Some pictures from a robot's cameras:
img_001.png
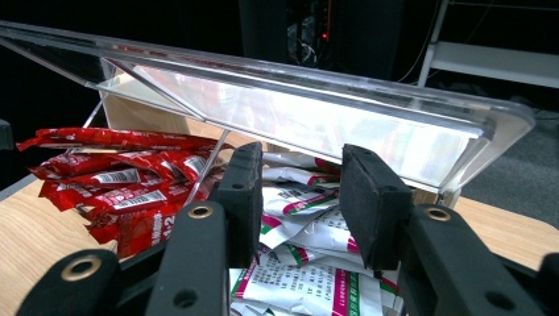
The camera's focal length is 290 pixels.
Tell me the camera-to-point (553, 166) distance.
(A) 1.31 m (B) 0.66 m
(A)
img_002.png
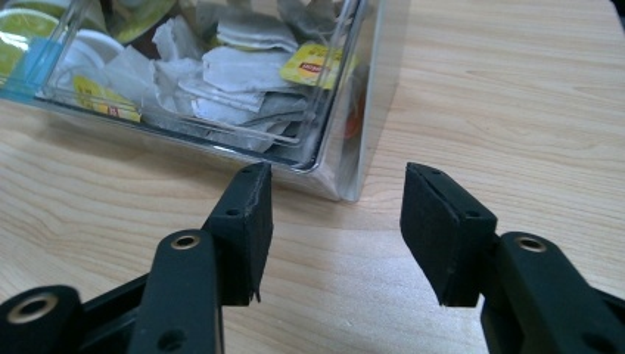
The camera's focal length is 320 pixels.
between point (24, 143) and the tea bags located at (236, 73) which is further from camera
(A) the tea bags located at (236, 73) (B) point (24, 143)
(B)
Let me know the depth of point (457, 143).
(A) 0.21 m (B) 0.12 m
(A)
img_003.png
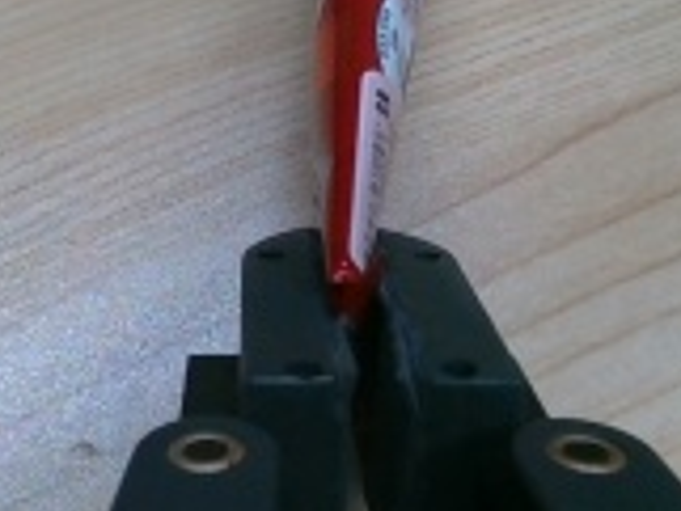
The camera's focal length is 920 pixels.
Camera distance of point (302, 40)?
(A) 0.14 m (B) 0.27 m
(A)
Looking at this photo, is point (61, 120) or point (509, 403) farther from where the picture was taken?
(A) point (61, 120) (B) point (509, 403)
(A)
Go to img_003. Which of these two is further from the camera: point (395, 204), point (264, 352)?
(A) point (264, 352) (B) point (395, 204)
(B)
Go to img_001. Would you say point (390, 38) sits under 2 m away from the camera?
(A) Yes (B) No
(A)
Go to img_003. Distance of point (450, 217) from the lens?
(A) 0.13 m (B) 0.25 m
(A)
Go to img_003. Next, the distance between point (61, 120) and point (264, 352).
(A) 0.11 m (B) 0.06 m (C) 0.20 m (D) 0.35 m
(B)
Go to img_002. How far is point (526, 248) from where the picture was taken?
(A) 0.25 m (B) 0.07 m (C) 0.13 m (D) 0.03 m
(B)
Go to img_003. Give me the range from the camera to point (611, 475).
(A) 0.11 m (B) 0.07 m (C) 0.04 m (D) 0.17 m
(B)
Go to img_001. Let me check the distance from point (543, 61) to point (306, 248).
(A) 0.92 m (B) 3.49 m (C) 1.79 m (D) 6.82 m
(C)
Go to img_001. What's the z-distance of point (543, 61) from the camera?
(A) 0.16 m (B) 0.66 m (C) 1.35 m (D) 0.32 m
(C)
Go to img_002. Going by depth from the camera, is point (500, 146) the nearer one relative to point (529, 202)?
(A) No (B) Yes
(A)
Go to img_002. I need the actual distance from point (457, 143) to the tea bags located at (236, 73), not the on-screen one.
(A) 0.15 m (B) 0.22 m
(A)
